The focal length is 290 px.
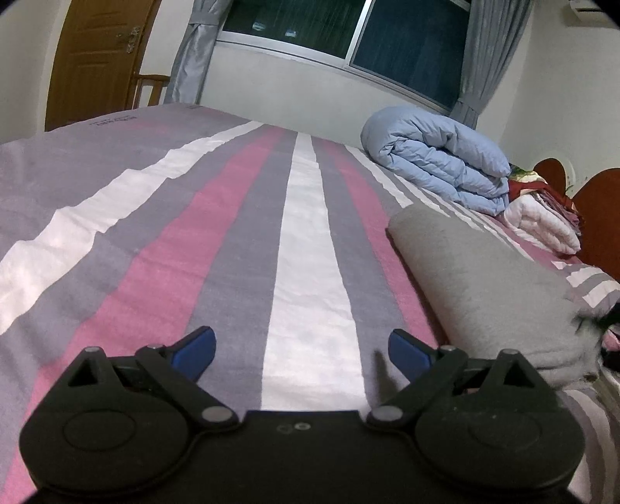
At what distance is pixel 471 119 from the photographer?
57.33 inches

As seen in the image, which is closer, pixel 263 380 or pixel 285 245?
pixel 263 380

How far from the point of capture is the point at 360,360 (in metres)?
0.16

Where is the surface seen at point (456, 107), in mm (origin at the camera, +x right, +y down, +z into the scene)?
(992, -1011, 1464)

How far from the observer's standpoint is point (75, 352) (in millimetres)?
101

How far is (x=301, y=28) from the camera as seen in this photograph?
4.197 feet

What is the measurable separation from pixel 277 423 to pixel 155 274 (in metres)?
0.14

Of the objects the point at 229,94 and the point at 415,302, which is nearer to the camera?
the point at 415,302

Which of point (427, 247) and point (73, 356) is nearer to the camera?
point (73, 356)

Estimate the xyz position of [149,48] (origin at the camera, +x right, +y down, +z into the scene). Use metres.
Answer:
(-0.919, -1.286, 1.161)

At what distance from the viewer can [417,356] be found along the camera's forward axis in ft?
0.37

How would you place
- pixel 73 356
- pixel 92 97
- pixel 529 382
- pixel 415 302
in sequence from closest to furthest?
pixel 529 382 < pixel 73 356 < pixel 415 302 < pixel 92 97

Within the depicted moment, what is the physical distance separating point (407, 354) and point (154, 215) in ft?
0.74

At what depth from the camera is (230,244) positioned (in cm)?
22.4

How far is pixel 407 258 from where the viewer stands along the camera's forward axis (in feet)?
0.92

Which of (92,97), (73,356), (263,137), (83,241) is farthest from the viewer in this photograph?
(92,97)

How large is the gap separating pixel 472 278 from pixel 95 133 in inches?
24.37

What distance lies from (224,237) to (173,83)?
5.008ft

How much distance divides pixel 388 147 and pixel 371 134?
206 mm

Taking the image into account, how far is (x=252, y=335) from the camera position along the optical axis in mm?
151

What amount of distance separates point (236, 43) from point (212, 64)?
0.19 meters

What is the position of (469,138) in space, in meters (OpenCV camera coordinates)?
(0.544, -0.410, 0.760)

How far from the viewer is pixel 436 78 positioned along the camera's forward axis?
1.46 m
